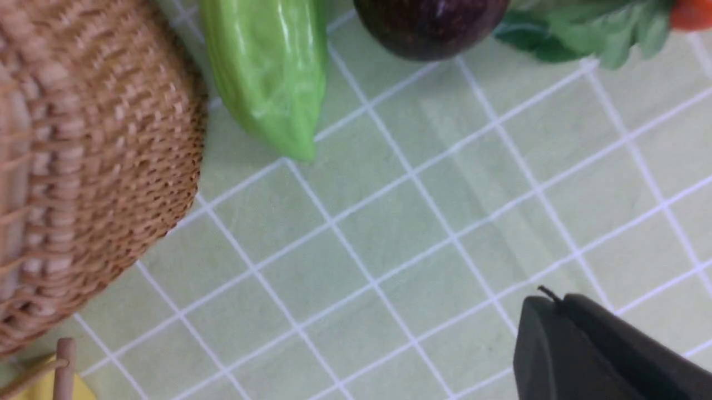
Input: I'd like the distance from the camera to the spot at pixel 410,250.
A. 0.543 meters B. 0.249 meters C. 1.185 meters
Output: B
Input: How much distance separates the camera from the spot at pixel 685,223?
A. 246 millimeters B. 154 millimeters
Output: A
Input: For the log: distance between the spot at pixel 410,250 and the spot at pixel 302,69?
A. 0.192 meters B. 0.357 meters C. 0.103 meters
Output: C
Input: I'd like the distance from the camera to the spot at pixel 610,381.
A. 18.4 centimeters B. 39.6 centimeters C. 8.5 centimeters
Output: C
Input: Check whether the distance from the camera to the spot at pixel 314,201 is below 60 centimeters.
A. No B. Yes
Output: B
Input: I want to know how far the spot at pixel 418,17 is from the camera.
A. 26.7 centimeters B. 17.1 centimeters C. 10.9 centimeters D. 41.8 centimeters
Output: B
